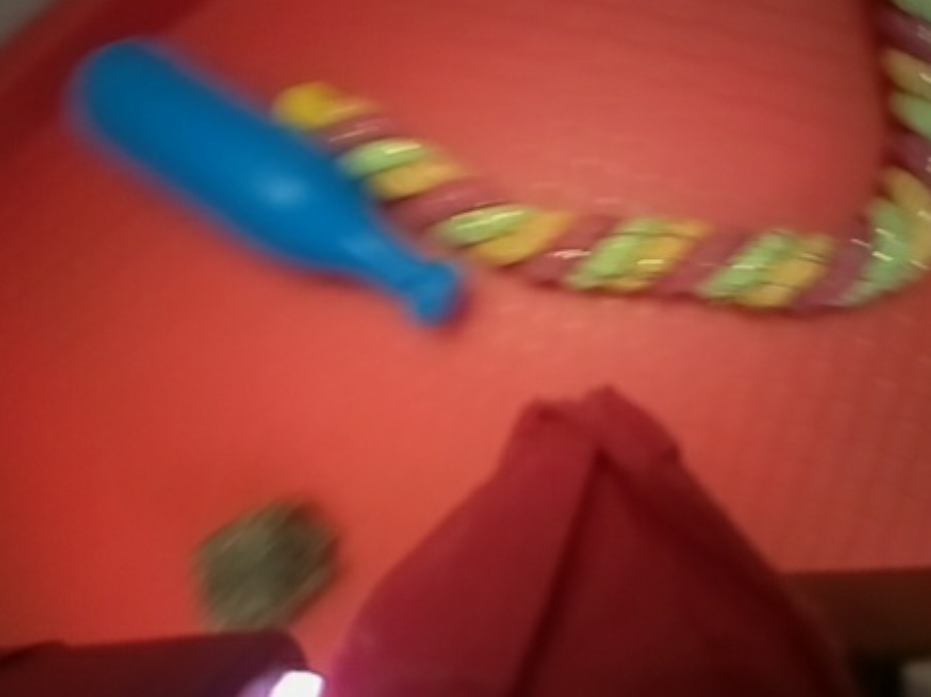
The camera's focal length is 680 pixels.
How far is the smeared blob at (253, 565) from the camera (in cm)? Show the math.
True span ≈ 3.5 cm
Edge pixels: (193, 571), (335, 559)
Span in pixels = √((335 − 193)² + (571 − 559)²) = 143 px
Depth = focal length × true span ÷ span in pixels = 680 × 3.5 ÷ 143 = 16.6 cm
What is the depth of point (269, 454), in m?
0.189
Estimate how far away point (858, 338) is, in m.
0.164
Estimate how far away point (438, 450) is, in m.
0.181
